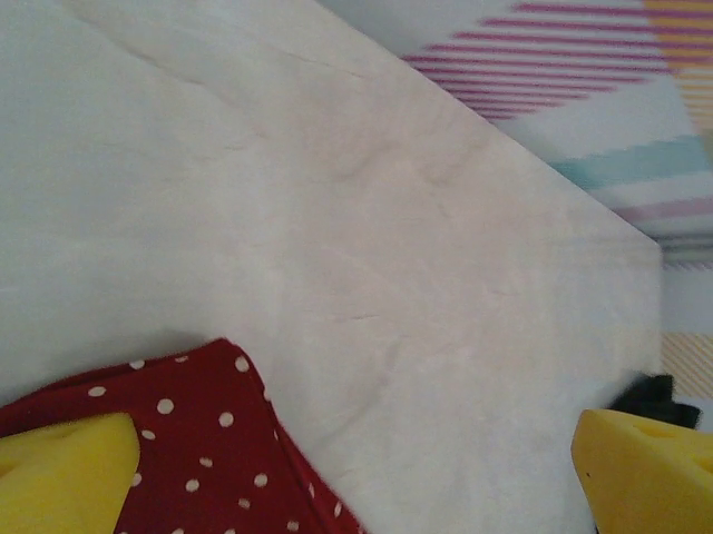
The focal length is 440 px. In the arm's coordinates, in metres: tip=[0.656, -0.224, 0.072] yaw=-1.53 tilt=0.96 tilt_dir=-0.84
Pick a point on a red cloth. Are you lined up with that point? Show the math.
Red cloth: pixel (221, 470)
Where the gripper would land, going straight down: (274, 413)
Offset right in the image: about -0.013 m
Offset up in the image: about -0.012 m
Image right, in the arm's axes = (cos(yaw), sin(yaw)) = (cos(-1.53), sin(-1.53)) = (0.041, -0.999)
Image up, in the arm's axes = (-sin(yaw), cos(yaw)) = (0.999, 0.041)
Move = offset right * image right + offset up * image up = -0.013 * (0.041, -0.999) + (-0.012) * (0.999, 0.041) = (-0.013, 0.012) m
New position = tip + move = (0.656, -0.224) + (-0.013, 0.012) = (0.643, -0.212) m
Distance to move = sqrt((-0.013)^2 + 0.012^2) = 0.018 m
Lined up (within 0.02 m)? 0.018 < 0.02, so yes
